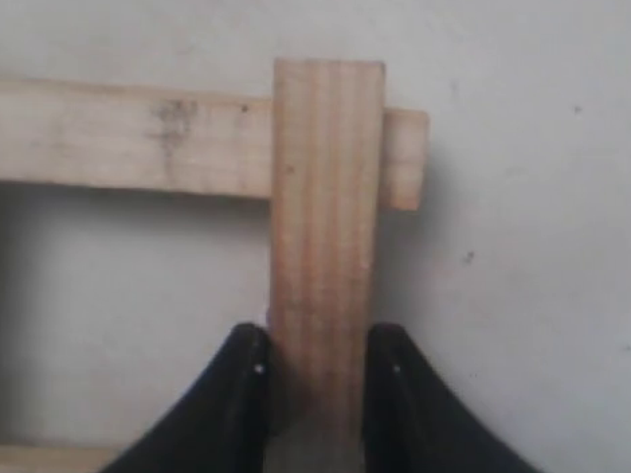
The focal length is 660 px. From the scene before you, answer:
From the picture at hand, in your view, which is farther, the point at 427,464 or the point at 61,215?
the point at 61,215

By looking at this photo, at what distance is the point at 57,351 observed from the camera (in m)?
0.148

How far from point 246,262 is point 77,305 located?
0.123 feet

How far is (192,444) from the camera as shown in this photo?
78mm

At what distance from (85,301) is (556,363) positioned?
10.5cm

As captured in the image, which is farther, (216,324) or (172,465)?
(216,324)

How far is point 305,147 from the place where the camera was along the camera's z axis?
99 millimetres

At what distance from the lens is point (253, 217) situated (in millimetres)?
139

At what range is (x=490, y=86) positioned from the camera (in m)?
0.133

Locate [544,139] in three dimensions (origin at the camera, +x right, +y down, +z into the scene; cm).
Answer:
(4.7, -2.0, 13.6)

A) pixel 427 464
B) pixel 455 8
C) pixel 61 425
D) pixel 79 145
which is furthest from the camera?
pixel 61 425

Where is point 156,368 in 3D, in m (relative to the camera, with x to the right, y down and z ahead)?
(-0.035, 0.029, 0.149)

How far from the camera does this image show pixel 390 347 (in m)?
0.103

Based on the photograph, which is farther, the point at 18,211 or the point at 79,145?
the point at 18,211

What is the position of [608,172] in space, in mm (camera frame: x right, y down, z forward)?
(62, -13, 138)

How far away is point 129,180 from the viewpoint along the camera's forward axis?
10.6 cm

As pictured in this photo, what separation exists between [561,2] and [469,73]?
0.073ft

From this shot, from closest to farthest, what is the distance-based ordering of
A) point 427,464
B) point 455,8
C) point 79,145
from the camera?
point 427,464 → point 79,145 → point 455,8

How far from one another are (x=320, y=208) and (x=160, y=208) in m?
0.050

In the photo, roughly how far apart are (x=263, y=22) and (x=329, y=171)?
0.148 ft

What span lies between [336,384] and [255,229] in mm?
53

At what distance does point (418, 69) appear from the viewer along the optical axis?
132mm

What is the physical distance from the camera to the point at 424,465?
7.3 cm
